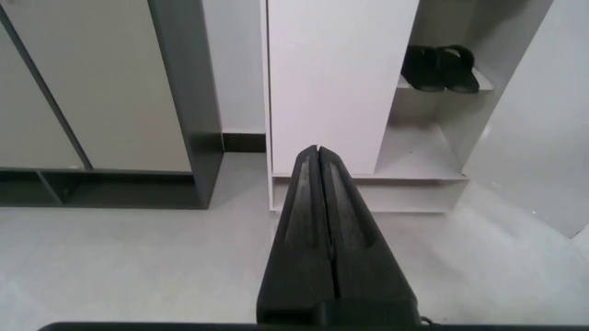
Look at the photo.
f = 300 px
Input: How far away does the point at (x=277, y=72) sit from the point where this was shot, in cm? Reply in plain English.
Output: From where the picture was taken, the point at (x=277, y=72) is about 62.7 cm away.
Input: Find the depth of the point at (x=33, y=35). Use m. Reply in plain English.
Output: Along the camera's viewing axis, the point at (x=33, y=35) is 0.589 m out.
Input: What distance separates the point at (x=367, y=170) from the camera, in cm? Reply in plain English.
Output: From the lens, the point at (x=367, y=170) is about 81.3 cm away.
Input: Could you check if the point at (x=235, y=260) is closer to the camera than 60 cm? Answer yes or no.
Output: No
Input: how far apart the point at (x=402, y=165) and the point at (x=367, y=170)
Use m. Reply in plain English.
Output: The Euclidean distance from the point at (x=402, y=165) to the point at (x=367, y=170) measures 0.125 m.
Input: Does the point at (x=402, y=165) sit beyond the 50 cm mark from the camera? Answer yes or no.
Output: Yes
